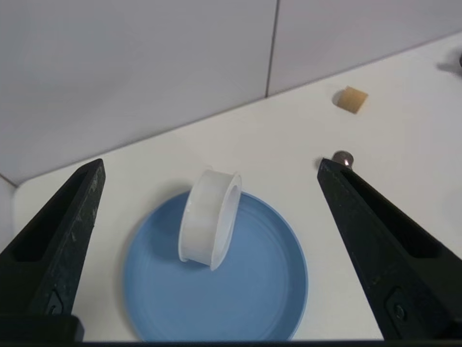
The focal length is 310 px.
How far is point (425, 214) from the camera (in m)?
0.359
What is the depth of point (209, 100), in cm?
44.3
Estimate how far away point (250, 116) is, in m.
0.465
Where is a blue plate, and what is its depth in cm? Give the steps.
Location: (238, 302)
Edges: (124, 266), (305, 266)
Size in the image = 305 - 124 = 181 px
True size ~ 19.7 cm
Depth = focal length * true size / size in the image = 310 * 19.7 / 181 = 33.7 cm
